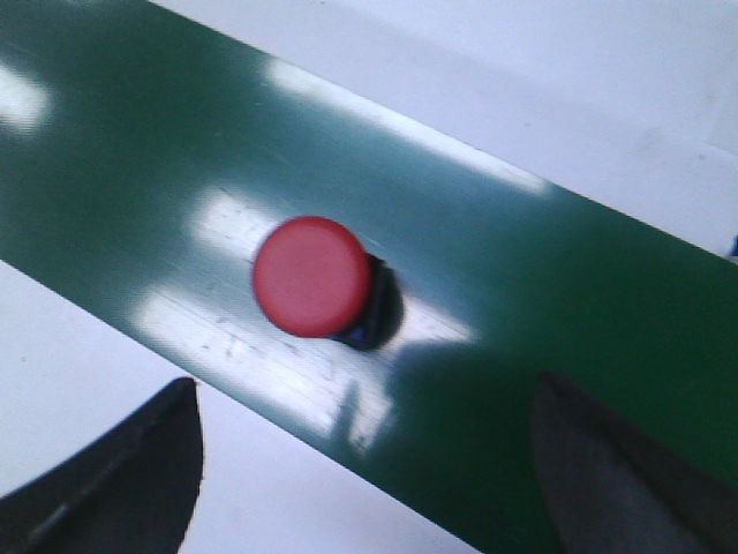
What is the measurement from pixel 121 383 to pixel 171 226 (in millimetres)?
120

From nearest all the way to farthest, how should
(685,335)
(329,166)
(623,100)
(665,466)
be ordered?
(665,466) < (685,335) < (329,166) < (623,100)

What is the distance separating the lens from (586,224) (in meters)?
0.237

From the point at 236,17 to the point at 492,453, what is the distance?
0.964 ft

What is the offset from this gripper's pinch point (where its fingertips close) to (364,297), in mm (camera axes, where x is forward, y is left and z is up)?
(46, 3, 22)

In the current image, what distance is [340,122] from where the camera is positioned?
0.857ft

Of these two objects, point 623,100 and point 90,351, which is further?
point 90,351

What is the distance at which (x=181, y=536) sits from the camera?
101 mm

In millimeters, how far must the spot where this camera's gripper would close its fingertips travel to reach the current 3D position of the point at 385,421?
126

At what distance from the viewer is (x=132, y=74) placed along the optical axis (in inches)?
11.18

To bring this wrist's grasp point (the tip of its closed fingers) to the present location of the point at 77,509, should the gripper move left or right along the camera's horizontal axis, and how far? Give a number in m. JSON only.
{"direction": "left", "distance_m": 0.038}

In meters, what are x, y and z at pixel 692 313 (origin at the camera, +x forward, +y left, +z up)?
(0.227, -0.129, -0.020)

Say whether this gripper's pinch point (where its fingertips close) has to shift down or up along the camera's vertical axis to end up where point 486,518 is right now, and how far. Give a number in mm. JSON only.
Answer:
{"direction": "down", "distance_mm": 69}

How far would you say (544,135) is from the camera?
317 mm

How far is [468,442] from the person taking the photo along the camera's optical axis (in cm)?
23.1

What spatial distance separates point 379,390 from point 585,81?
211mm

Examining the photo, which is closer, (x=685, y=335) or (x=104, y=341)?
(x=685, y=335)

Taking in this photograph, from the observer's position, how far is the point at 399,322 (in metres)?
0.243

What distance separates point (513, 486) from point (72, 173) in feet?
0.809

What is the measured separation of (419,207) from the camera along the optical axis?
24.9cm

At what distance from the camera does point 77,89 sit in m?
0.287

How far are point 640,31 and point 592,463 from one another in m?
0.308

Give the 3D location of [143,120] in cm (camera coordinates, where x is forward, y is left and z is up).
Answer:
(27.9, 10.8, 7.0)

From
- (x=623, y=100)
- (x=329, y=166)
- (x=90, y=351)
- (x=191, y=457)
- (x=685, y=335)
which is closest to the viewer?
(x=191, y=457)

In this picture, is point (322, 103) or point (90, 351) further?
point (90, 351)

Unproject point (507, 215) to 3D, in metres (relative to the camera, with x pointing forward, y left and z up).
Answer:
(0.243, -0.061, 0.021)

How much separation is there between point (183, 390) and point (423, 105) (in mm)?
262
